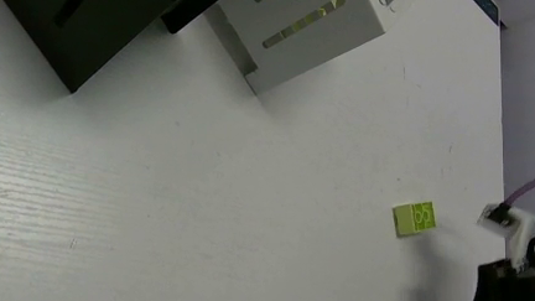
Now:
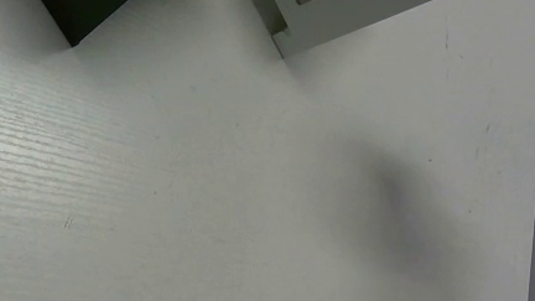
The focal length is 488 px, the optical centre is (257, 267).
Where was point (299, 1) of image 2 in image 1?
[265, 45]
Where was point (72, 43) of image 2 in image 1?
[71, 91]
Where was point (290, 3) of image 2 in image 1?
[258, 47]
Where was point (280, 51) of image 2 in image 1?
[253, 89]
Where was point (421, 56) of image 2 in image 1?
[382, 87]
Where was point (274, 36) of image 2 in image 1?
[246, 76]
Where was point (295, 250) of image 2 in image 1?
[278, 264]
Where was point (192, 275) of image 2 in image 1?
[186, 289]
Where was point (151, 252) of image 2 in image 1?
[148, 268]
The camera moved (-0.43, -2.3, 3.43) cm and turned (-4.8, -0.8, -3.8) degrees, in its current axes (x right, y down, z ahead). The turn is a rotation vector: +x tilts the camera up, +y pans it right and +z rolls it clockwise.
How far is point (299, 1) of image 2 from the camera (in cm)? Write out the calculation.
Match in image 1: (265, 45)
Lens distortion: small
Without the rotation = (265, 45) rotated by (4.8, 0.8, 3.8) degrees = (289, -5)
Disparity in x = 289 - 299 = -10 px
Pixels from centre = 289 - 257 = 32 px
Depth = (focal length * move right - pixels from centre * move ahead) / disparity = (488 * (-0.43) - 32 * 3.43) / (-10) = (-209.84 - 109.76) / (-10) = -319.6 / (-10) = 32.0 cm
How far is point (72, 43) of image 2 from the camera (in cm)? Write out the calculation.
Match in image 1: (71, 91)
Lens distortion: small
Without the rotation = (71, 91) rotated by (4.8, 0.8, 3.8) degrees = (86, 32)
Disparity in x = 86 - 72 = 14 px
Pixels from centre = 86 - 257 = -171 px
Depth = (focal length * move right - pixels from centre * move ahead) / disparity = (488 * (-0.43) - (-171) * 3.43) / 14 = (-209.84 - (-586.53)) / 14 = 376.69 / 14 = 26.9 cm
